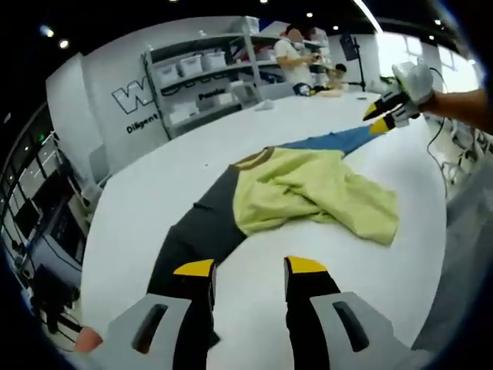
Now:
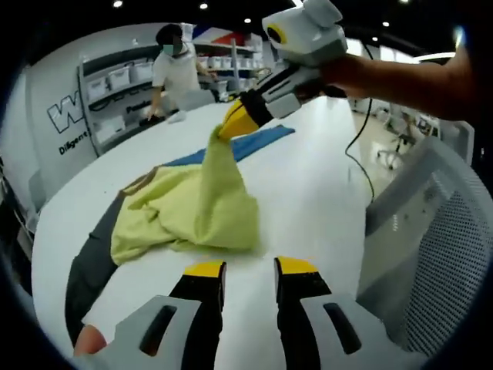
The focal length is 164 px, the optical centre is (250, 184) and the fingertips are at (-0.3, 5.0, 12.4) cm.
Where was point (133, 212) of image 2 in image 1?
[263, 184]
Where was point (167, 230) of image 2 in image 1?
[313, 202]
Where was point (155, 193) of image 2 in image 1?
[281, 169]
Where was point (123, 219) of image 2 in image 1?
[255, 190]
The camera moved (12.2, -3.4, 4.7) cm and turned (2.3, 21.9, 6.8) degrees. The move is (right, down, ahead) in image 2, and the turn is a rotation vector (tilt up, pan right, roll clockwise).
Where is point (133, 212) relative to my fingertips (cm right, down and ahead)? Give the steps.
Match in image 1: (263, 184)
Lens distortion: too large to triangulate
Depth by eye: about 23.5 cm
Right of the camera: about -20.7 cm
Down from the camera: about 4.9 cm
From the fingertips = (right, down, depth) - fingertips = (-20.7, 4.9, 23.5) - (-0.3, 5.0, 12.4) = (-20.4, -0.1, 11.1) cm
Between the fingers? no
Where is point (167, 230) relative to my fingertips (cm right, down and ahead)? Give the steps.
Match in image 1: (313, 202)
Lens distortion: too large to triangulate
Depth by eye: about 21.0 cm
Right of the camera: about -12.0 cm
Down from the camera: about 6.6 cm
From the fingertips = (right, down, depth) - fingertips = (-12.0, 6.6, 21.0) - (-0.3, 5.0, 12.4) = (-11.7, 1.6, 8.6) cm
Between the fingers? no
